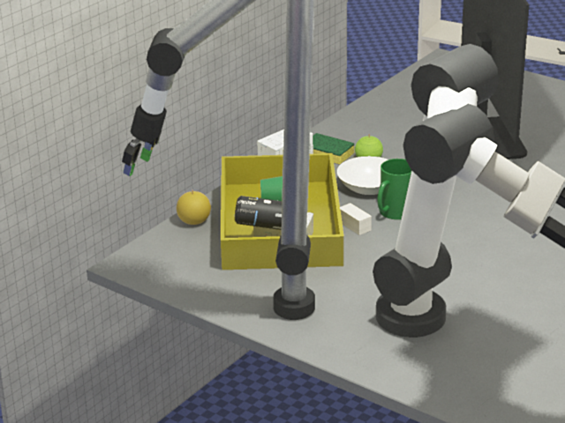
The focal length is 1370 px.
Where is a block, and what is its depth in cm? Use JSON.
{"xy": [355, 218], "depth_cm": 301.5}
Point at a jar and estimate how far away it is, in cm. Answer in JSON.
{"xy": [259, 212], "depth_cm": 290.2}
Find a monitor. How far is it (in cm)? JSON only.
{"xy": [508, 52], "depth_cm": 311.8}
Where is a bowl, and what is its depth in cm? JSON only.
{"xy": [361, 174], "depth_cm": 324.7}
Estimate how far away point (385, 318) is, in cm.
268.7
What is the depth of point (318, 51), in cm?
401.7
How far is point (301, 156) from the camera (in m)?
2.58
